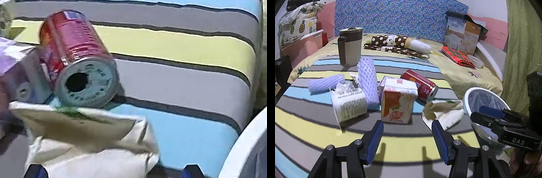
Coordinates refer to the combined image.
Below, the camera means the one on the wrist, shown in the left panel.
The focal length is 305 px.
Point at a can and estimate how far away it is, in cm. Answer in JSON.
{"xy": [77, 57], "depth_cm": 20.6}
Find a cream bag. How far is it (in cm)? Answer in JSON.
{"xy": [89, 150], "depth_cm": 18.4}
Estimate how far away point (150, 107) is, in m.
0.224
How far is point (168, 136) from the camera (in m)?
0.202
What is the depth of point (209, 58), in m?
0.251
